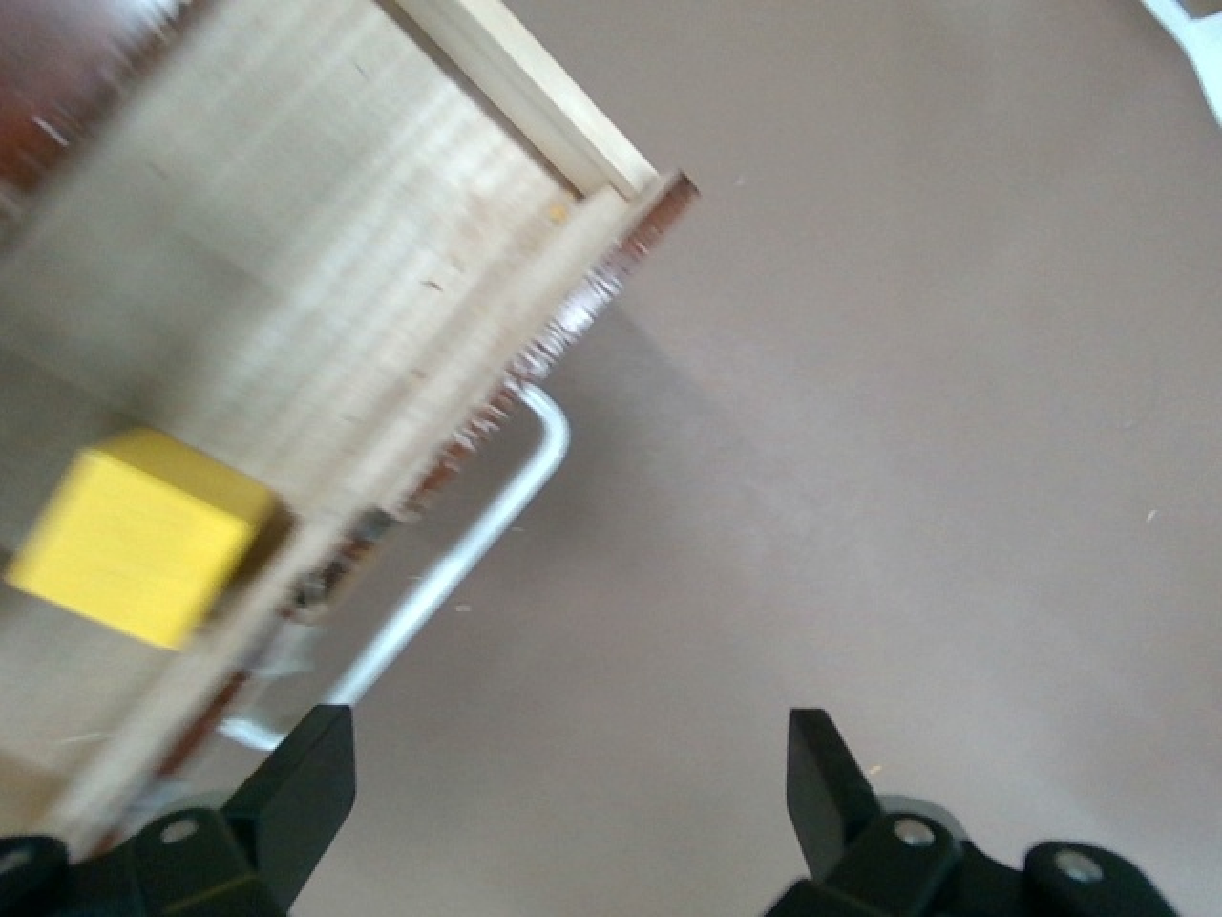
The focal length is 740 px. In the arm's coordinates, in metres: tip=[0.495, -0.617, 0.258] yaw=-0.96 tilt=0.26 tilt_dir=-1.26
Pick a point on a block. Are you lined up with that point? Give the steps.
Block: pixel (142, 535)
Where the gripper would land: (482, 505)
Error right in the picture ≈ -0.114 m
Error up in the picture ≈ 0.033 m (measured in the arm's xy plane; from this camera angle, the point appears below the landing spot)
Picture right, in the arm's axes = (cos(yaw), sin(yaw)) = (cos(-0.96), sin(-0.96)) = (0.574, -0.819)
Picture up, in the arm's axes = (-sin(yaw), cos(yaw)) = (0.819, 0.574)
Move = error right × picture right + error up × picture up = -0.114 × (0.574, -0.819) + 0.033 × (0.819, 0.574) = (-0.038, 0.112) m
Goal = tip + move = (0.495, -0.617) + (-0.038, 0.112) = (0.457, -0.505) m
Length of the move = √((-0.038)² + 0.112²) = 0.118 m
Lined up (within 0.02 m)? 0.118 ≥ 0.02, so no
